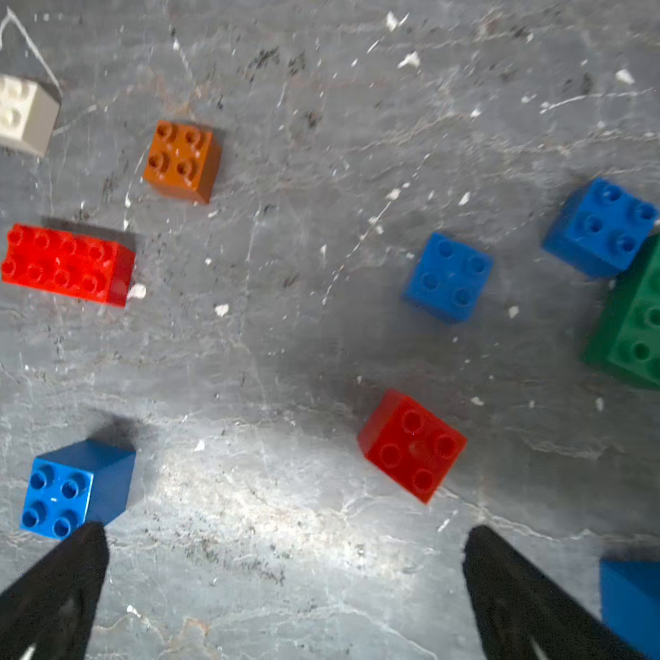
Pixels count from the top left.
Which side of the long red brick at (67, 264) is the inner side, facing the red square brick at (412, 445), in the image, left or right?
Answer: right
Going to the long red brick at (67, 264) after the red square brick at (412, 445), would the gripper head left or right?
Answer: left
